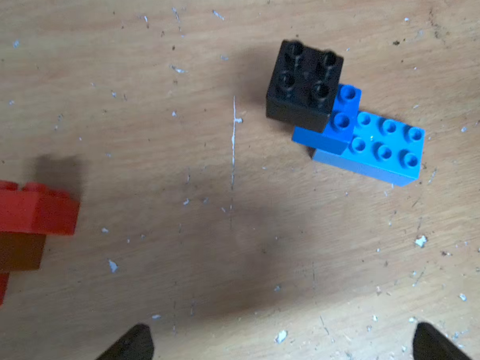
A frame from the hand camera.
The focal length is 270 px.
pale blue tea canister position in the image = no pale blue tea canister in view
black brick visible = yes
the longer light blue brick at column 385, row 150 relative to gripper = 0.065 meters right; 0.033 meters up; 0.088 meters forward
